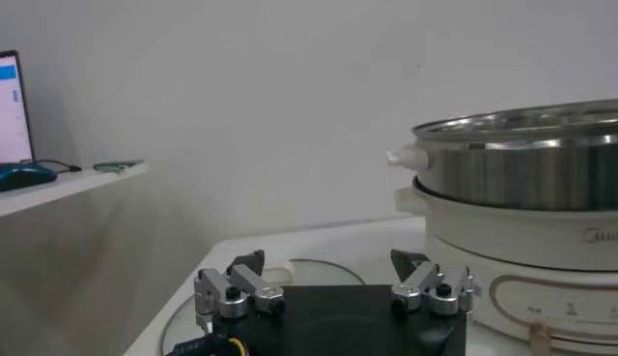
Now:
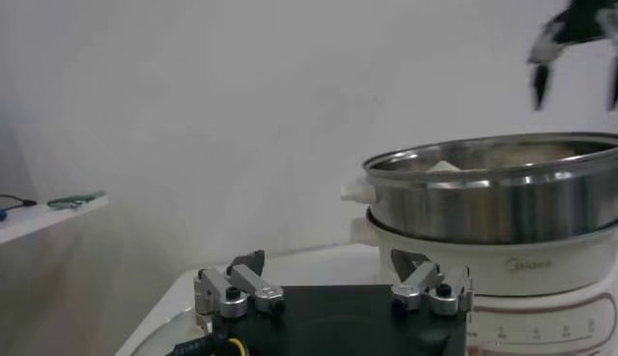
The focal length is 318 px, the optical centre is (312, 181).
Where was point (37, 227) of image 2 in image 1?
[84, 188]
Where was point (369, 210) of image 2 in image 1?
[416, 179]
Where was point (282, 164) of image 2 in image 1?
[318, 136]
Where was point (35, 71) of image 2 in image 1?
[79, 40]
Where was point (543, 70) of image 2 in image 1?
out of view
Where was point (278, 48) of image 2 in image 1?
[317, 13]
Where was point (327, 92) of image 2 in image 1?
[368, 60]
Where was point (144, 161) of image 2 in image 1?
[181, 130]
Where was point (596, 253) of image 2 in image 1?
out of view
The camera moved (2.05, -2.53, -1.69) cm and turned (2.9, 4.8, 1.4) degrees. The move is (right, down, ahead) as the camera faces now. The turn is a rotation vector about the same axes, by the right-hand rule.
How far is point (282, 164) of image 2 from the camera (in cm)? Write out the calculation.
Same point in image 1: (318, 136)
Lens distortion: small
Corrected for the turn = (318, 136) rotated by (-2.9, -4.8, -1.4) degrees = (290, 152)
Disparity in y = 152 − 164 = -12 px
Pixels from centre = 152 − 181 = -29 px
Depth = (focal length × move down − pixels from centre × move ahead) / disparity = (318 × (-2.53) − (-29) × (-1.69)) / (-12) = (-804.54 − 49.01) / (-12) = -853.55 / (-12) = 71.1 cm
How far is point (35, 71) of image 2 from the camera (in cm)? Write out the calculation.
Same point in image 1: (79, 40)
Lens distortion: small
Corrected for the turn = (79, 40) rotated by (-2.9, -4.8, -1.4) degrees = (38, 56)
Disparity in y = 56 − 71 = -15 px
Pixels from centre = 56 − 181 = -125 px
Depth = (focal length × move down − pixels from centre × move ahead) / disparity = (318 × (-2.53) − (-125) × (-1.69)) / (-15) = (-804.54 − 211.25) / (-15) = -1015.79 / (-15) = 67.7 cm
